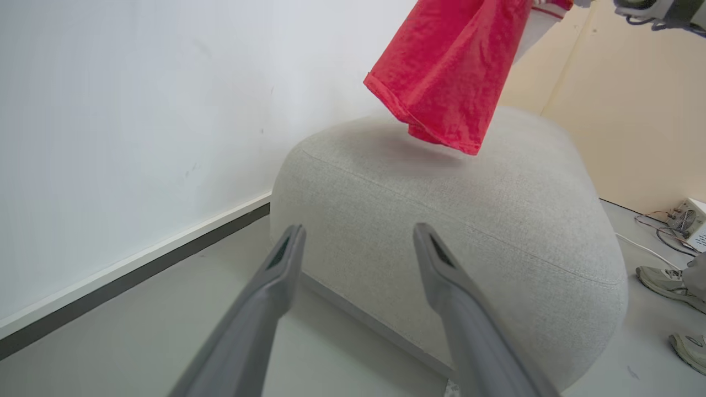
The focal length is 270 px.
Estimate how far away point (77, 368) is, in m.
0.40
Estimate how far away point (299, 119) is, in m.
0.76
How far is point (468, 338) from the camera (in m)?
0.06
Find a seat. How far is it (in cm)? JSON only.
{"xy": [441, 220], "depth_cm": 36.2}
